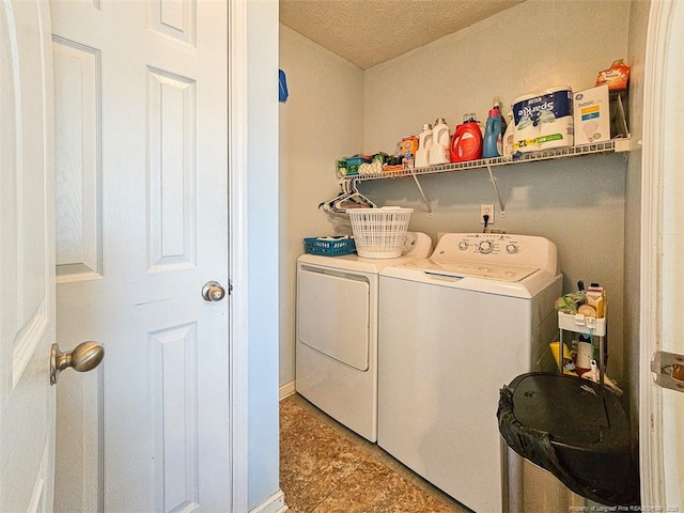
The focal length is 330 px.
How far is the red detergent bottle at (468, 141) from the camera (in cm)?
186.3
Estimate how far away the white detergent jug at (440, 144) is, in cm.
197.9
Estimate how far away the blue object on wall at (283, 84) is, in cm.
184.8
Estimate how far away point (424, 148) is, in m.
2.055
